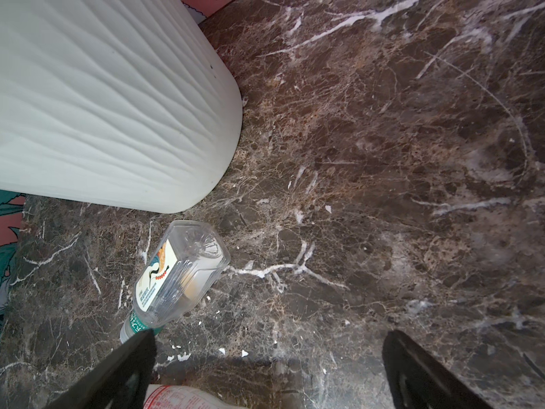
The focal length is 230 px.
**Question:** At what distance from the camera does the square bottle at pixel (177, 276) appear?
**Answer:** About 207 millimeters.

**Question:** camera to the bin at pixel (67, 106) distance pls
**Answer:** About 144 millimeters.

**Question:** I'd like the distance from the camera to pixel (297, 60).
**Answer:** About 278 millimeters.

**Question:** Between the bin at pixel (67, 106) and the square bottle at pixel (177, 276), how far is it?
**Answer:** About 143 millimeters.

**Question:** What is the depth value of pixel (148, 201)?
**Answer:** About 253 millimeters.

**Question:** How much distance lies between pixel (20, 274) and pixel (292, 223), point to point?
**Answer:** About 652 millimeters.

